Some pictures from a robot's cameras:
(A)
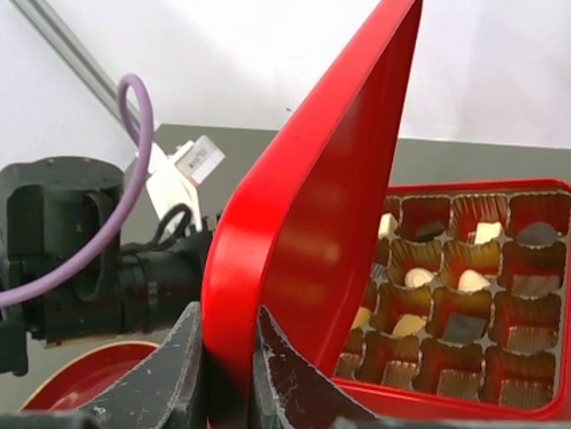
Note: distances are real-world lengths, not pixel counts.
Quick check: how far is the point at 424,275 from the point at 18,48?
63.7cm

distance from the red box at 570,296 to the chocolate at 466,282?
8.7cm

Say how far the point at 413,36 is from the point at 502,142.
33.6cm

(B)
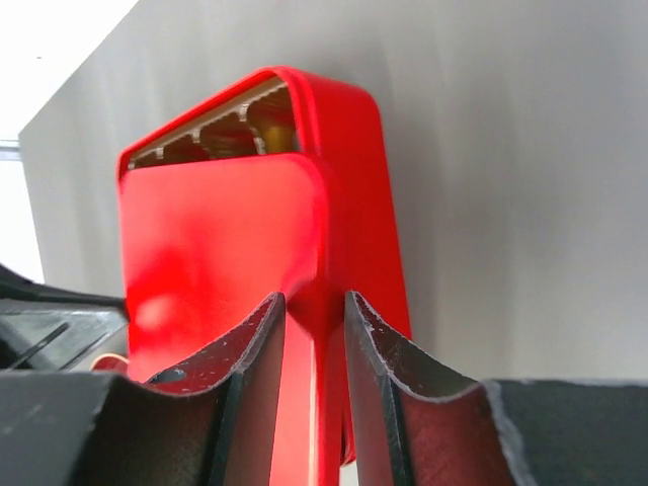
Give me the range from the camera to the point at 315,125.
16.3cm

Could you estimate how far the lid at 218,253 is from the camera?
18.2cm

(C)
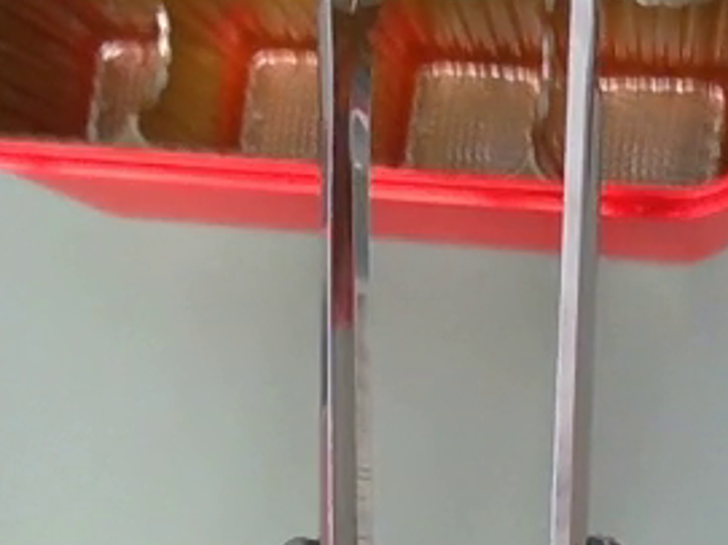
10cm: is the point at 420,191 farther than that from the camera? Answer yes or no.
yes

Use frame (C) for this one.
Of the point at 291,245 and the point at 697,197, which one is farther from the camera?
the point at 291,245

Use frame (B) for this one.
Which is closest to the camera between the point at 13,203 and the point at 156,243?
the point at 156,243

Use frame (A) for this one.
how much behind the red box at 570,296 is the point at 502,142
17.6cm

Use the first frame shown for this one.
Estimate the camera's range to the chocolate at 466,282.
42.5cm

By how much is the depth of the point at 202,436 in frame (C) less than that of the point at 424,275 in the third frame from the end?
16.8cm

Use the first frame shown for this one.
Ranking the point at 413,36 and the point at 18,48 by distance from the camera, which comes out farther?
the point at 18,48

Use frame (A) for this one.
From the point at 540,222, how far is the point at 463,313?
9.8cm

